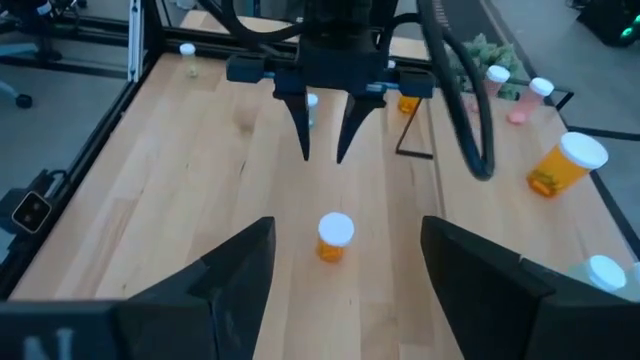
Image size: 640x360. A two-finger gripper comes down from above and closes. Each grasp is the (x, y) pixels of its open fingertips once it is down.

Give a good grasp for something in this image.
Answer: [[538, 146], [594, 185]]

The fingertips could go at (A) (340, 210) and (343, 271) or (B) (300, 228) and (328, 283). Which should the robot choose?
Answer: A

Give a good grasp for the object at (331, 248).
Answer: [[309, 231], [356, 246]]

